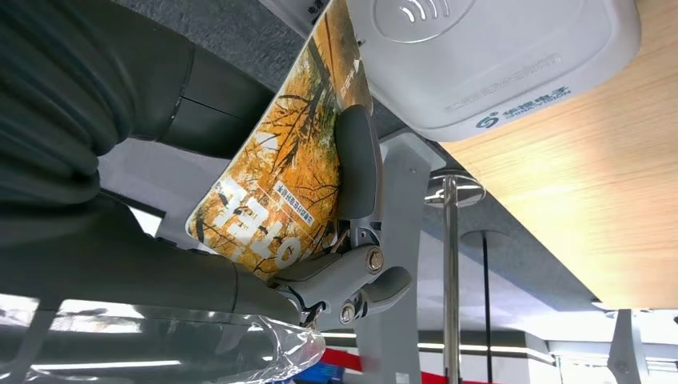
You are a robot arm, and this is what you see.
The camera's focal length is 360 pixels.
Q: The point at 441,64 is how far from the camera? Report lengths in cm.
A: I'd say 12.5 cm.
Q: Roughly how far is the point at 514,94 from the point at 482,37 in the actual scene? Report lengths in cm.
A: 2.9 cm
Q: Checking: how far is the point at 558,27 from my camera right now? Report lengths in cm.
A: 10.6 cm from the camera.
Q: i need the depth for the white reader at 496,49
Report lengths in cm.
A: I'd say 11.5 cm.
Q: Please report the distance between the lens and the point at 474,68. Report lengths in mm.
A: Looks like 124 mm.
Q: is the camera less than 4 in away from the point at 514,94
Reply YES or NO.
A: NO
